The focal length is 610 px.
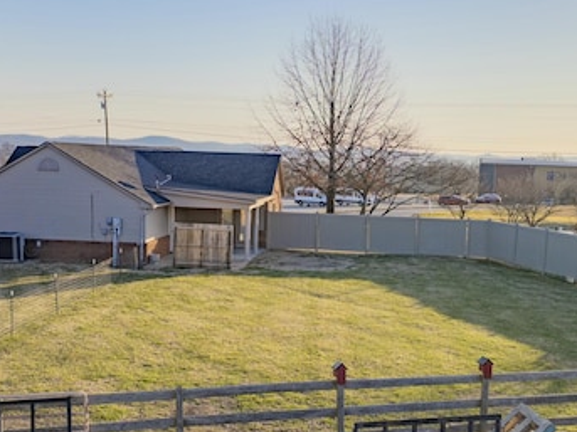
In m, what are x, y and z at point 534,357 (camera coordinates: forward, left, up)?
(12.05, -4.77, -2.75)

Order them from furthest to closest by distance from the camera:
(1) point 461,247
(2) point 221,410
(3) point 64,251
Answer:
1. (1) point 461,247
2. (3) point 64,251
3. (2) point 221,410

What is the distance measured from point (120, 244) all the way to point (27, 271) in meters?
3.17

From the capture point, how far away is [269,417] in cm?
698

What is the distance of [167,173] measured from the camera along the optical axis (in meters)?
27.3

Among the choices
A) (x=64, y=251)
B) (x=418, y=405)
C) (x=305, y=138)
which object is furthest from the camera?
(x=305, y=138)

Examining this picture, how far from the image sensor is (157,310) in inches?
581

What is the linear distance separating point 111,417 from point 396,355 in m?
5.74

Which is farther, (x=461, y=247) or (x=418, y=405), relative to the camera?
(x=461, y=247)

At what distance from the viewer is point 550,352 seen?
12.5m

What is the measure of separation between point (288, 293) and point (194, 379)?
7734 millimetres

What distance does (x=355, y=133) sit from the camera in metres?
31.3

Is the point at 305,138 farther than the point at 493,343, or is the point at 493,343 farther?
the point at 305,138

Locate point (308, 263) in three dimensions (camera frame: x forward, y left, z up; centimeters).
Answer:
(2352, -76, -182)

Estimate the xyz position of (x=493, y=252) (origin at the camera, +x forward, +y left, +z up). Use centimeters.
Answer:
(2497, -831, -150)

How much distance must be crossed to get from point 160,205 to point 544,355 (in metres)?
14.5

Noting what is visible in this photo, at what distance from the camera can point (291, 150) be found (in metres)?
32.0

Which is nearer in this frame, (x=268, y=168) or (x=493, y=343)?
(x=493, y=343)

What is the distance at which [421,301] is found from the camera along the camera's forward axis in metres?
17.1

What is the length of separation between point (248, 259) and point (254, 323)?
31.8 feet

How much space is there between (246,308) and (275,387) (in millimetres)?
8706

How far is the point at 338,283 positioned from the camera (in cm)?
1953

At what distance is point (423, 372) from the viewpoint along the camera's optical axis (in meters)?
10.8
